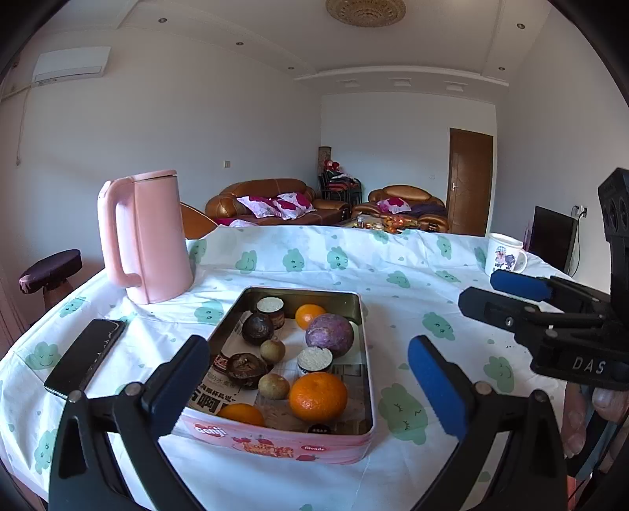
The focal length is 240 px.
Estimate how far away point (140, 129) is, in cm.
162.2
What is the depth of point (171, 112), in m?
1.85
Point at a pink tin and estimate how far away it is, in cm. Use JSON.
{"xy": [275, 440], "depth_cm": 12.7}
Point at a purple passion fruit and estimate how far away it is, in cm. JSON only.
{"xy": [330, 334], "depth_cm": 22.7}
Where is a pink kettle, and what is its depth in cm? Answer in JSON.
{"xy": [145, 235], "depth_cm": 31.1}
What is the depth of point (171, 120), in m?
1.89
